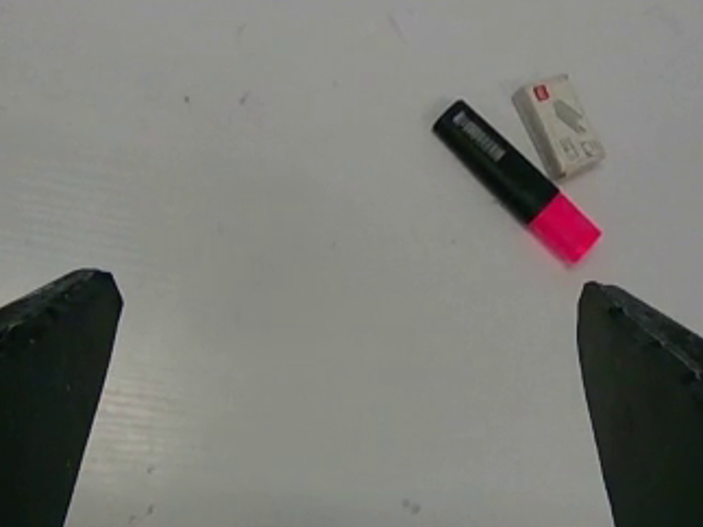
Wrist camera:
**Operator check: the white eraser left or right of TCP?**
Right

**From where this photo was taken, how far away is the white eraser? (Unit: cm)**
46.2 centimetres

